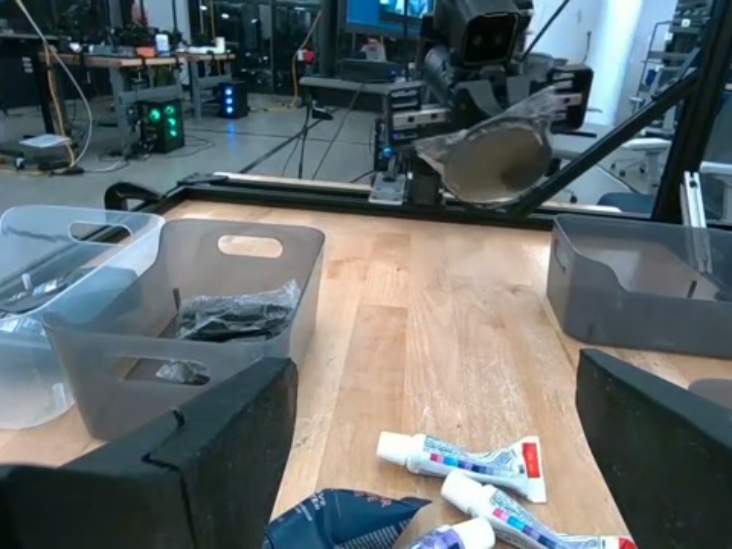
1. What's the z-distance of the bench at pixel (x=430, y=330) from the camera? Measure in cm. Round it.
46 cm from the camera.
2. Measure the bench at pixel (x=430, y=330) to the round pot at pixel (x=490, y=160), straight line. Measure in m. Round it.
Best guess: 0.16 m.
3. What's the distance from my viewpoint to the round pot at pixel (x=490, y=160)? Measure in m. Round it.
0.40 m or so.
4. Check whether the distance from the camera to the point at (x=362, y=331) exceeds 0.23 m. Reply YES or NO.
YES.
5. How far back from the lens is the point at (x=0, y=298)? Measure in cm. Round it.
I'd say 40 cm.
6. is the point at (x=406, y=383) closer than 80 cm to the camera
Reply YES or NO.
YES.
